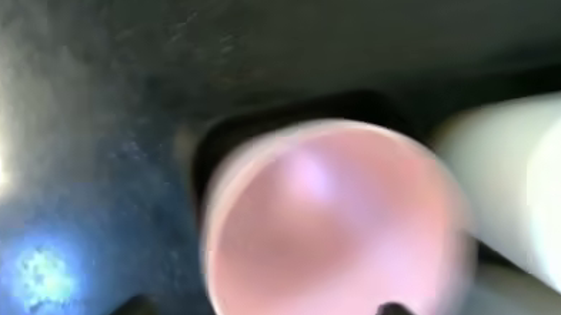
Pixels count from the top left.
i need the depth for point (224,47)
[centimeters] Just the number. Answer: 22.2
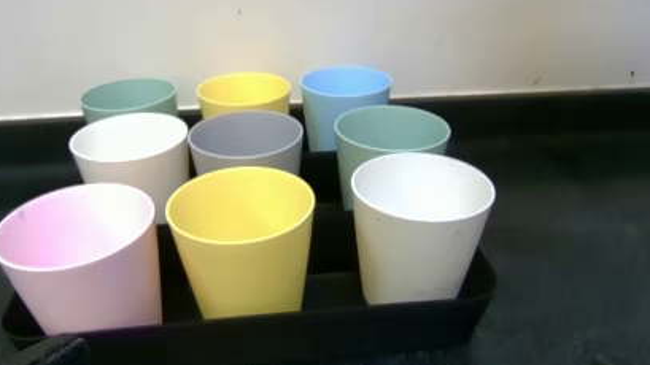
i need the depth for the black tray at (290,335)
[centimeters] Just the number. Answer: 26.1
